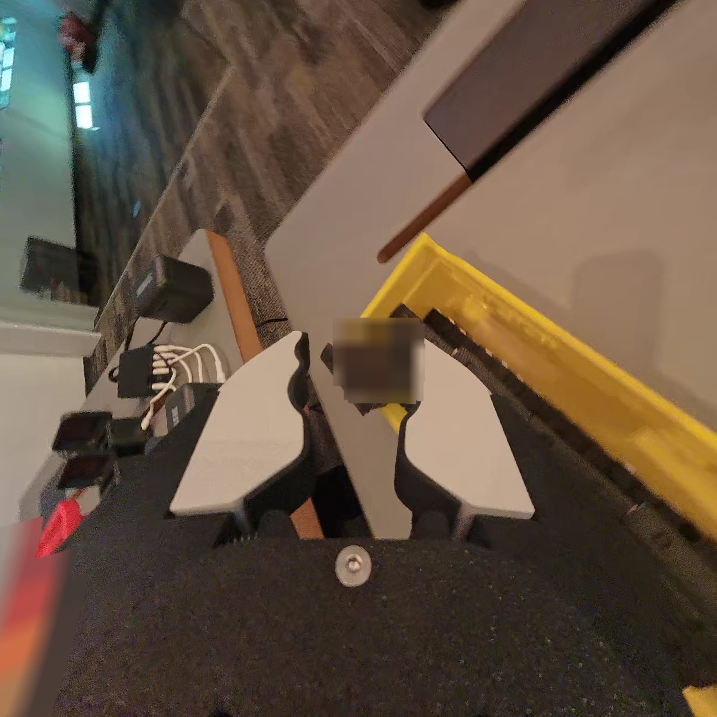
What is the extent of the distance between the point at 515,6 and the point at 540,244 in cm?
22.8

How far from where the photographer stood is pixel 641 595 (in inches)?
5.35

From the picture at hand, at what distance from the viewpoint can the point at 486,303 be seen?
21.7 cm

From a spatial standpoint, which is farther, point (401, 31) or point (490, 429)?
point (401, 31)

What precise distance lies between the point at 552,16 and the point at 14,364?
4305 millimetres

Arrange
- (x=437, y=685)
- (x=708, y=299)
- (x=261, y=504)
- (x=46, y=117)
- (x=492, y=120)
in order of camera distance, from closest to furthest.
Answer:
(x=437, y=685), (x=261, y=504), (x=708, y=299), (x=492, y=120), (x=46, y=117)

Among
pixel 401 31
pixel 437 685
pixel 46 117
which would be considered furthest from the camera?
pixel 46 117

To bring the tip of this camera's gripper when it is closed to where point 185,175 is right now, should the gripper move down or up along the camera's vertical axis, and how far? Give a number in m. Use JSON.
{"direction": "up", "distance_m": 1.358}

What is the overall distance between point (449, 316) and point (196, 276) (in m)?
0.29

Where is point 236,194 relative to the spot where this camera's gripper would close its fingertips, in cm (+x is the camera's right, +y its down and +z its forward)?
(-72.9, -96.8, 165.2)

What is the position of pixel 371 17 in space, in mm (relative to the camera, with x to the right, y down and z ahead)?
(53, -1450, 1279)

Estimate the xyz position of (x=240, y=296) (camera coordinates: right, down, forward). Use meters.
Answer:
(-0.146, -0.077, 0.373)

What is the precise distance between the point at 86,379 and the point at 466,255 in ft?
14.17

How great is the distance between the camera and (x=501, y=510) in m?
0.06

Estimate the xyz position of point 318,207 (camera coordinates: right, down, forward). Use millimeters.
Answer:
(-53, -203, 403)

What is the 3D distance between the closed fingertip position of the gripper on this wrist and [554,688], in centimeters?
12.0

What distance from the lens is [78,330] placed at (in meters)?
3.18

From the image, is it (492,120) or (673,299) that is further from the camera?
(492,120)

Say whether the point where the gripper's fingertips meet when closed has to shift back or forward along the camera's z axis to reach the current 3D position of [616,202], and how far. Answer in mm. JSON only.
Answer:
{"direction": "forward", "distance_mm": 75}

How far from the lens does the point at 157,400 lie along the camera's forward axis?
0.39 meters

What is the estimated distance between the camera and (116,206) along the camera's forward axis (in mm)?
3188

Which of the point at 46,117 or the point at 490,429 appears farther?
the point at 46,117

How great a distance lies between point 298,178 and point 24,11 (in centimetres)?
592.8

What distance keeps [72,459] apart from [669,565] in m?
0.54

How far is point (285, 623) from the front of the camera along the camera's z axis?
43mm

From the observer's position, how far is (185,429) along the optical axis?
7.8cm

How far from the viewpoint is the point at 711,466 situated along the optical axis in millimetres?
139
